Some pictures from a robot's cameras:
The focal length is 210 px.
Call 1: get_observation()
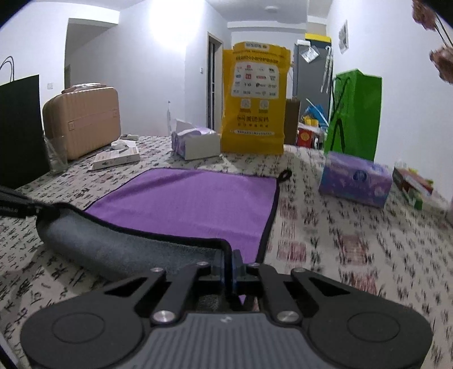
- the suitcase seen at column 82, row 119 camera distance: 53.2 centimetres
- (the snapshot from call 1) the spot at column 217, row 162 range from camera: 49.3 centimetres
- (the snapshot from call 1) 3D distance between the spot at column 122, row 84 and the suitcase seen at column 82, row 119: 292.6 centimetres
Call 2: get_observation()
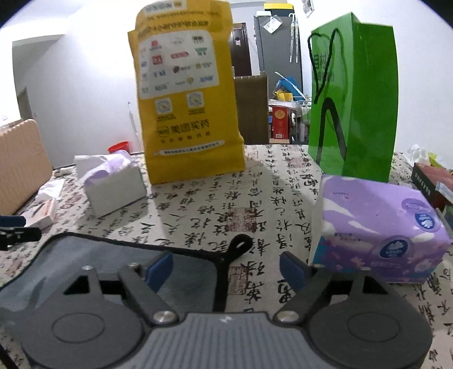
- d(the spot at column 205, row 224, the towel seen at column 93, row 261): 14.9 centimetres
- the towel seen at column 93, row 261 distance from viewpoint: 20.6 centimetres
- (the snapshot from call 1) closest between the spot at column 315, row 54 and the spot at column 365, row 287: the spot at column 365, row 287
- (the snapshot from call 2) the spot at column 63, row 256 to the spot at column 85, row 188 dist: 11.2 centimetres
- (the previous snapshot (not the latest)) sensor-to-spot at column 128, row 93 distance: 269.9 centimetres
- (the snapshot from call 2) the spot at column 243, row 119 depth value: 96.7 centimetres
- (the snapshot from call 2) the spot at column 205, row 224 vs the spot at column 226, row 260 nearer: the spot at column 226, row 260
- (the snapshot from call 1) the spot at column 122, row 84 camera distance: 265.1 centimetres
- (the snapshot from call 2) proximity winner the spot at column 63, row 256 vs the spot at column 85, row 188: the spot at column 63, row 256
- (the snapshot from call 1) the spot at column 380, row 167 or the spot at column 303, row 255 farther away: the spot at column 380, row 167
